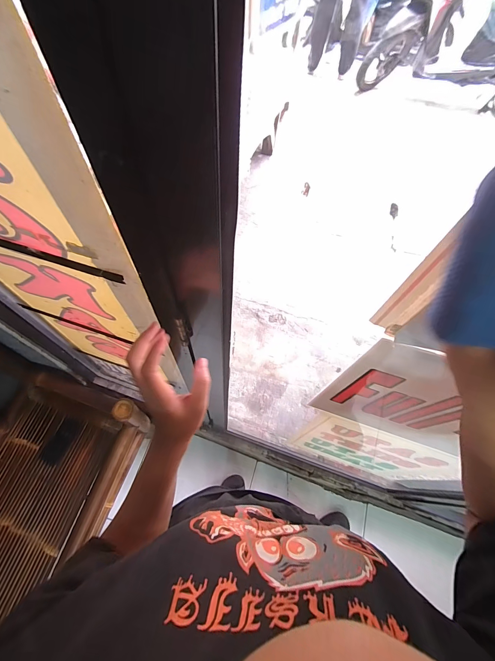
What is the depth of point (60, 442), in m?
1.111
